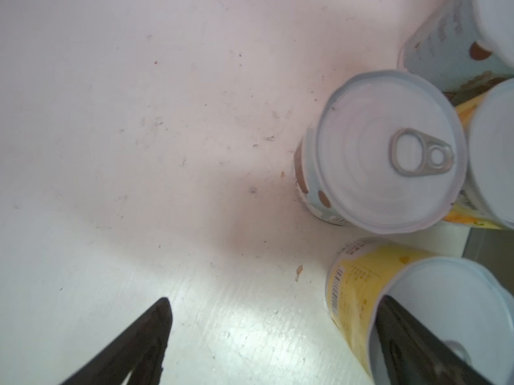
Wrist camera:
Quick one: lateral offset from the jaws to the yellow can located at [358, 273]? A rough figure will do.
Roughly 5 centimetres to the right for the yellow can located at [358, 273].

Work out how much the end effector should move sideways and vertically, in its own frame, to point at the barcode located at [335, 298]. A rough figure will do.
In the tool frame, pointing the fingers straight at the barcode located at [335, 298] calls for a shift of 4 centimetres to the right and 3 centimetres down.

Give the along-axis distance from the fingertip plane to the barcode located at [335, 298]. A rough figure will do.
3 centimetres along the approach axis.

